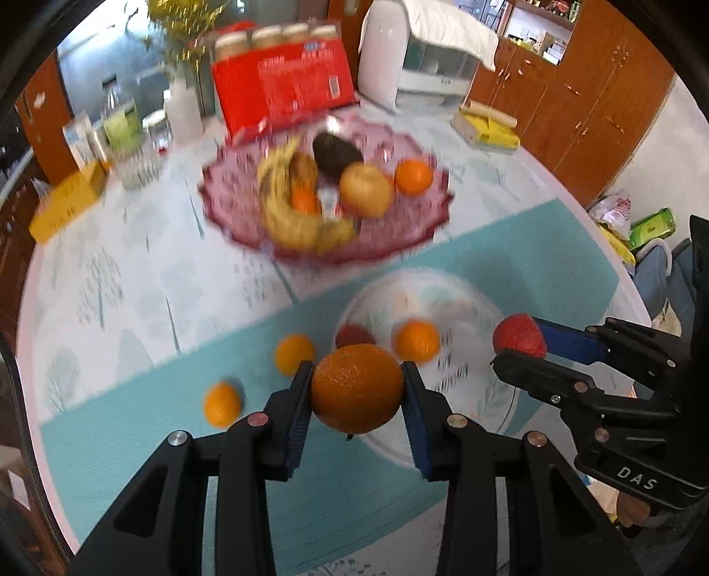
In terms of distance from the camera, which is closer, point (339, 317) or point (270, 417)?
point (270, 417)

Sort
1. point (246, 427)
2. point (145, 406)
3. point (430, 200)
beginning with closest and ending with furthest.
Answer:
point (246, 427)
point (145, 406)
point (430, 200)

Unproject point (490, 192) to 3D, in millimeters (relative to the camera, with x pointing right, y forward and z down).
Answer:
(233, 393, -183)

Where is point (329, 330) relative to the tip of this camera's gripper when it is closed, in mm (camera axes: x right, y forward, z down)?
(-21, 119, -7)

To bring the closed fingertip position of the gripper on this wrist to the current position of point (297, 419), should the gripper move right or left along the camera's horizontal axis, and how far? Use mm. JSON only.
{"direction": "left", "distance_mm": 18}

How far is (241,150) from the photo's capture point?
28.3cm

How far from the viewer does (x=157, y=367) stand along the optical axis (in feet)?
0.680

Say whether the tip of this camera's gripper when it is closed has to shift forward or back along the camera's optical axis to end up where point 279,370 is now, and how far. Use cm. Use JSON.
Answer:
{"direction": "forward", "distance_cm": 7.9}

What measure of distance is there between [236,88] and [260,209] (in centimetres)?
26.3

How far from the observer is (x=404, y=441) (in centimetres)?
21.0

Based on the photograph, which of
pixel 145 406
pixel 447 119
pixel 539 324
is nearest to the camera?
pixel 539 324

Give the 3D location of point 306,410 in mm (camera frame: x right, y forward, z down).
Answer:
(-17, 94, 41)

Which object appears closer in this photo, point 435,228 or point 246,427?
point 246,427

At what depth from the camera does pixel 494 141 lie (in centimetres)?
44.9

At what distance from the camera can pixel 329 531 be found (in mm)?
164

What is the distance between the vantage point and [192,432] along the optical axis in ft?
0.615

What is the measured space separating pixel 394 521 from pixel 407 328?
0.569 ft

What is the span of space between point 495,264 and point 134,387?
0.436m

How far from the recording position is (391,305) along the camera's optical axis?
0.269m

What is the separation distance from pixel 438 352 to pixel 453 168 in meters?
0.334

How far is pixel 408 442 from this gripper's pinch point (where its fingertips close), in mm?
127

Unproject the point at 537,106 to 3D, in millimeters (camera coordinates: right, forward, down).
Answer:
(1257, 1169, -1324)

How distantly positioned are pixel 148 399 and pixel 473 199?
49.1cm

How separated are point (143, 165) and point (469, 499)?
1.659 feet

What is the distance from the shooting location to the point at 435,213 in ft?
0.817

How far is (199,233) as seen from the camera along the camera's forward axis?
284 mm

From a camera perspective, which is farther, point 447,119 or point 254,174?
point 447,119
